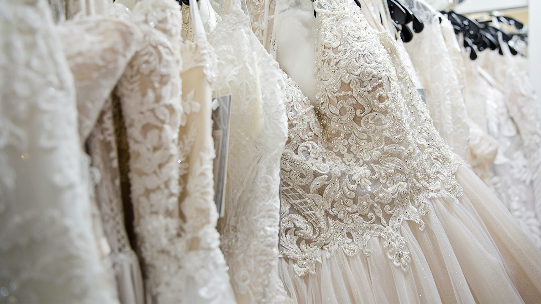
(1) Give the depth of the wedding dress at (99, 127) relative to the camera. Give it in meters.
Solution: 0.501 meters
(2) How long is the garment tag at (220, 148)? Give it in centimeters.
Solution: 18.7 centimeters
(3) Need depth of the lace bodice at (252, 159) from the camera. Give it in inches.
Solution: 26.0 inches
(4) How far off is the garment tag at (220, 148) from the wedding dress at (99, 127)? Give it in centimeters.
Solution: 17.6 centimeters
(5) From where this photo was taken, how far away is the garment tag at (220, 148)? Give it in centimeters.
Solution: 59.7 centimeters
